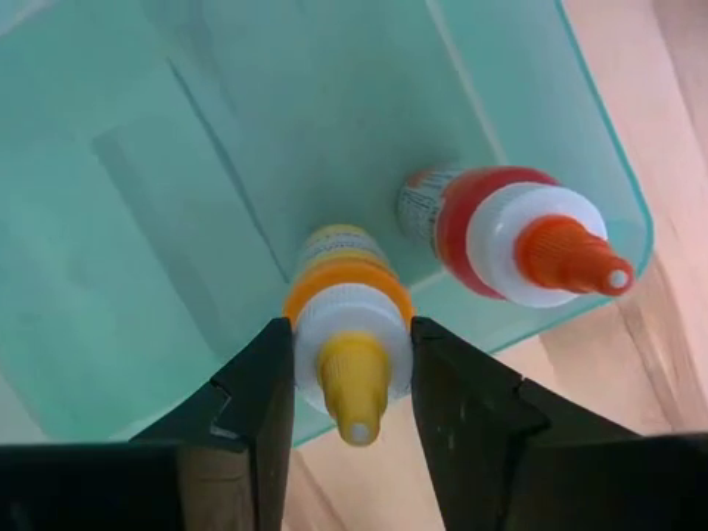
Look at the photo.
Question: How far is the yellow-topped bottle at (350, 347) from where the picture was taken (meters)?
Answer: It's roughly 0.096 meters from the lens.

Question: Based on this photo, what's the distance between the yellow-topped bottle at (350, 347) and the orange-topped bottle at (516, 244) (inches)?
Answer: 1.7 inches

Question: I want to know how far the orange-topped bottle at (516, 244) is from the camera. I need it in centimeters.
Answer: Depth: 10.5 centimeters.

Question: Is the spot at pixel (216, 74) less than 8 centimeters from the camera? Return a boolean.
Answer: false

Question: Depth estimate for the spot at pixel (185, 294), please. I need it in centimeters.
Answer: The depth is 20.1 centimeters.

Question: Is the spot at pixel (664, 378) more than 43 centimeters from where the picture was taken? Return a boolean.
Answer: false

